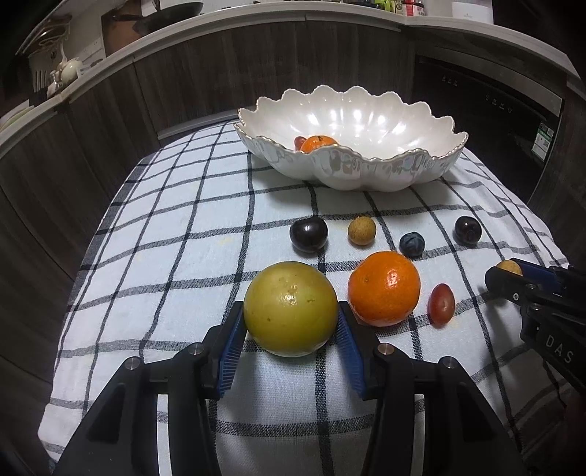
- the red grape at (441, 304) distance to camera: 11.8 centimetres.
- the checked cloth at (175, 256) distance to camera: 18.3 centimetres.
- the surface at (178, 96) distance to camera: 57.4 centimetres.
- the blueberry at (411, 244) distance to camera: 15.7 centimetres.
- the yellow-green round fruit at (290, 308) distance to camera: 9.0 centimetres.
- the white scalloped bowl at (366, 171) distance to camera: 16.1 centimetres.
